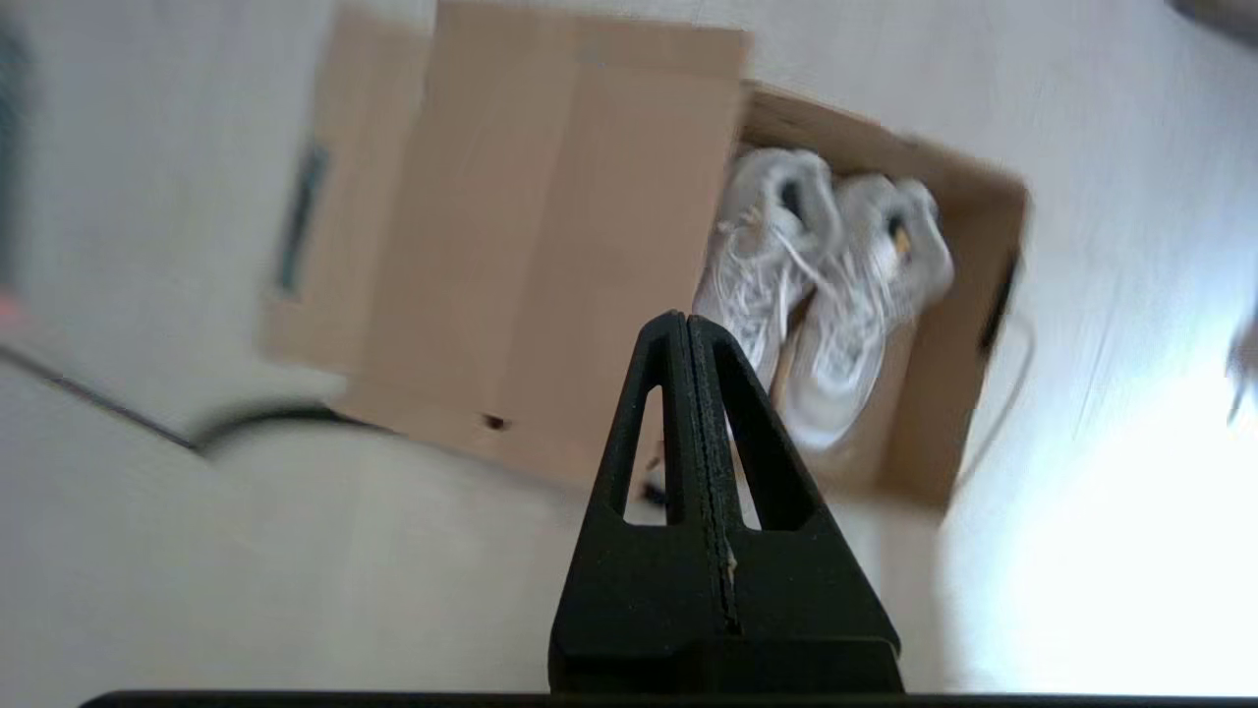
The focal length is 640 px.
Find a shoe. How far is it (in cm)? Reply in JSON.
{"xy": [888, 271], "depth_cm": 62.0}
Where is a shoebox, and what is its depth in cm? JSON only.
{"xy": [526, 136], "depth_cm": 62.4}
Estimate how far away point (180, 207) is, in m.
0.63
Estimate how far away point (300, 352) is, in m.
0.65
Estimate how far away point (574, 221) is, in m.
0.61
